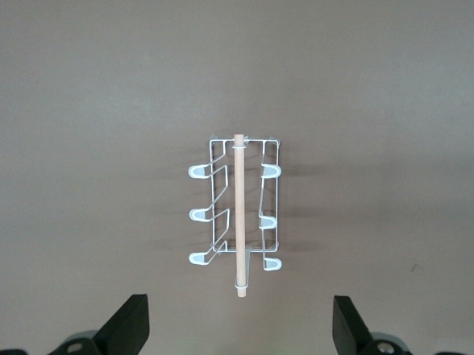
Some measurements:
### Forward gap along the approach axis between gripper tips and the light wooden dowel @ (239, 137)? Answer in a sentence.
In the pointing direction, the distance still to close between the jaws and the light wooden dowel @ (239, 137) is 28.2 centimeters.

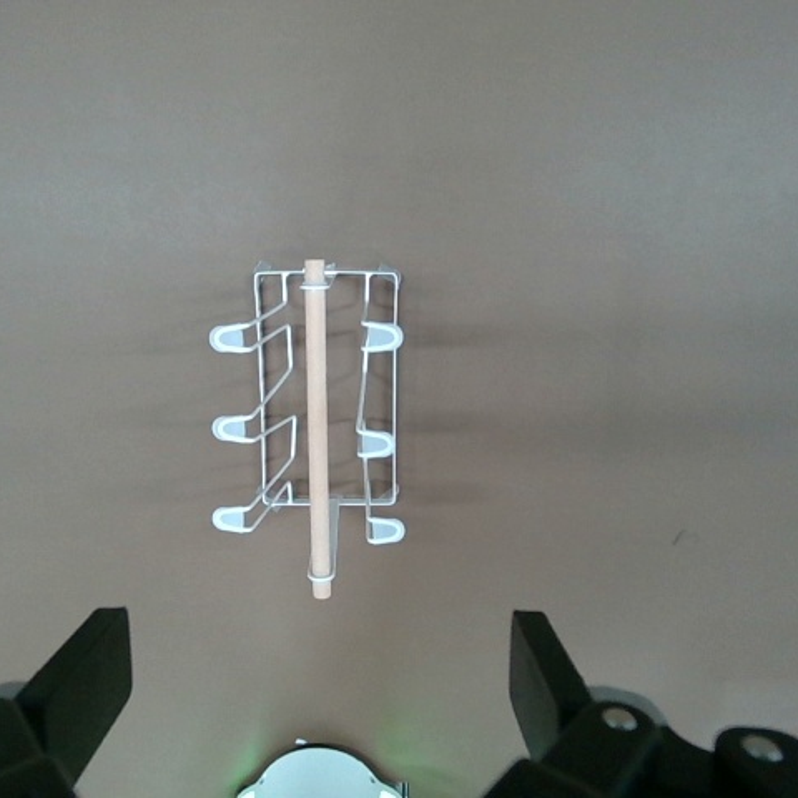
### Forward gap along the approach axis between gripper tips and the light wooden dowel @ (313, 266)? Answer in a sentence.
In the pointing direction, the distance still to close between the jaws and the light wooden dowel @ (313, 266) is 27.6 centimeters.

